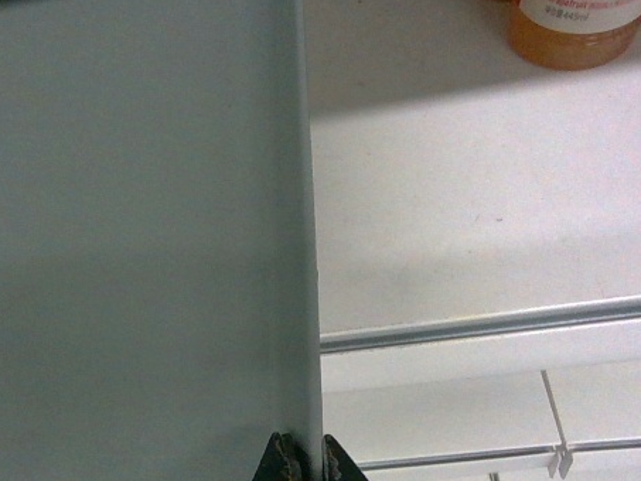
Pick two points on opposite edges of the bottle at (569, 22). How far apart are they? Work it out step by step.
Actual span ~ 6.4 cm
Edges: (508, 22), (640, 22)
Apparent span = 640 - 508 = 132 px
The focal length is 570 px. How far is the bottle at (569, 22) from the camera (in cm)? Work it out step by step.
Distance = focal length * actual span / apparent span = 570 * 6.4 / 132 = 27.6 cm
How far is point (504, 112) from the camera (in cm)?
29.3
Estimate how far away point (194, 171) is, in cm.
13.1
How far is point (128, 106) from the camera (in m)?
0.141
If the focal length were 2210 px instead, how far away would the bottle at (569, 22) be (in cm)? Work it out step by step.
Distance = focal length * actual span / apparent span = 2210 * 6.4 / 132 = 107.2 cm
